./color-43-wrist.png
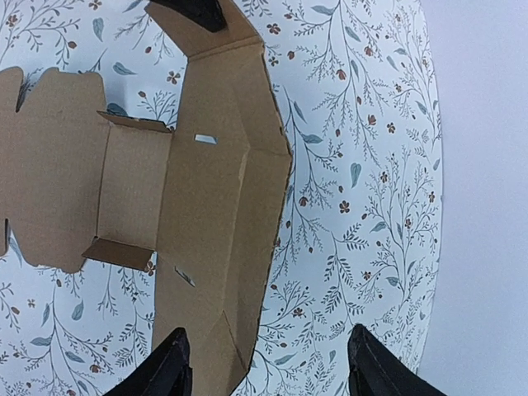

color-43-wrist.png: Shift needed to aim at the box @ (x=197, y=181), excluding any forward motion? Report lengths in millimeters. You'd go 48 millimetres left and 17 millimetres up.
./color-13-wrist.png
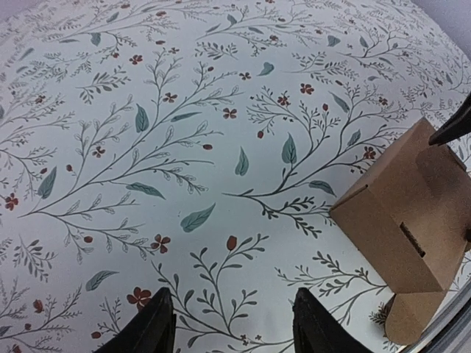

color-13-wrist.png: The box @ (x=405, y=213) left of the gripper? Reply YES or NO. NO.
